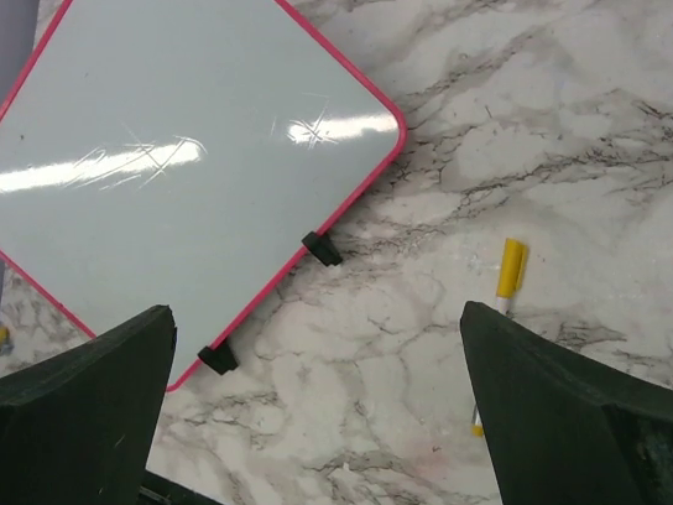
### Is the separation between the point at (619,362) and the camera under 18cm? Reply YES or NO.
NO

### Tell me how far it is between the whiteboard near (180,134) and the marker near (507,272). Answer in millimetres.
I'd say 280mm.

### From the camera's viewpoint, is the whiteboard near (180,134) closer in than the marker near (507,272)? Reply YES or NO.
NO

